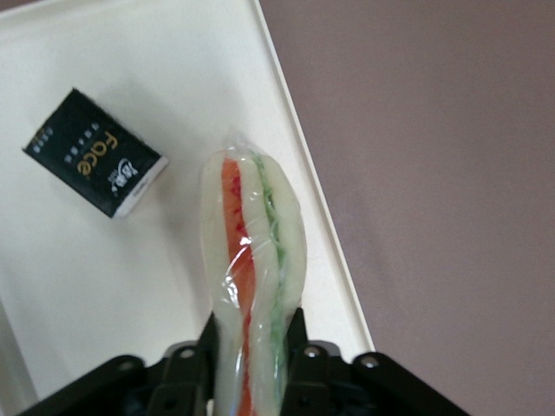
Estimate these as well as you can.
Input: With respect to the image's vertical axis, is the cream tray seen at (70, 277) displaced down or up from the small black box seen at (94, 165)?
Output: down
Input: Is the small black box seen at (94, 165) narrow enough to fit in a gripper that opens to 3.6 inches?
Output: yes
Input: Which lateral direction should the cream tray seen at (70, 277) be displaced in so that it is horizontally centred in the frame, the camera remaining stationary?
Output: right
